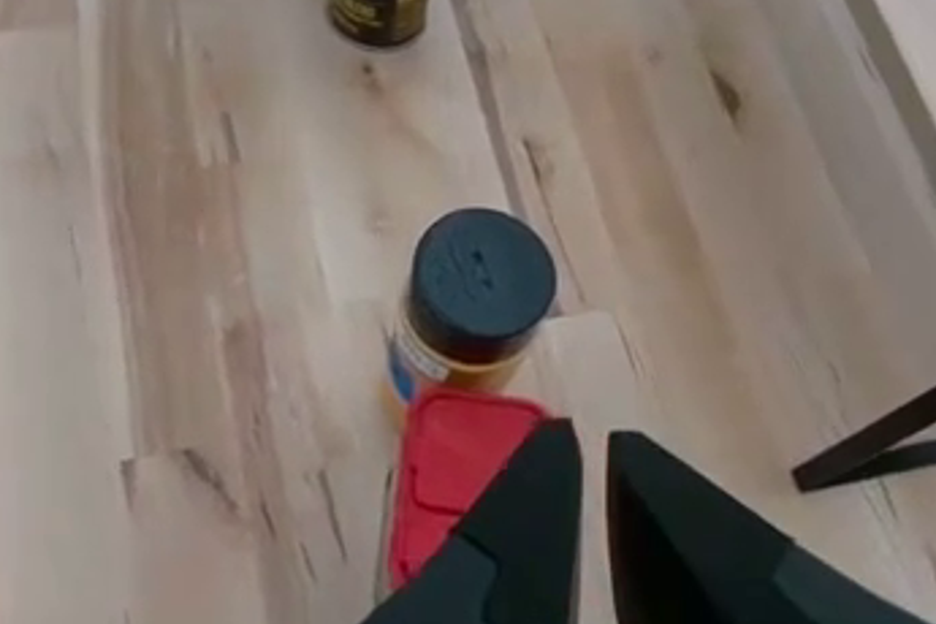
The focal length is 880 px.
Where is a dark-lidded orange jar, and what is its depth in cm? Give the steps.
Location: (481, 291)
Edge pixels: (450, 384), (504, 213)
Size in pixels = √((504 − 450)² + (384 − 213)²) = 179 px
Physical size ≈ 5.7 cm
Distance from the camera = focal length × physical size ÷ size in pixels = 880 × 5.7 ÷ 179 = 28.0 cm
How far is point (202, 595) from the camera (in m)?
0.317
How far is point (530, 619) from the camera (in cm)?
6.1
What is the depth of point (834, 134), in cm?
47.4
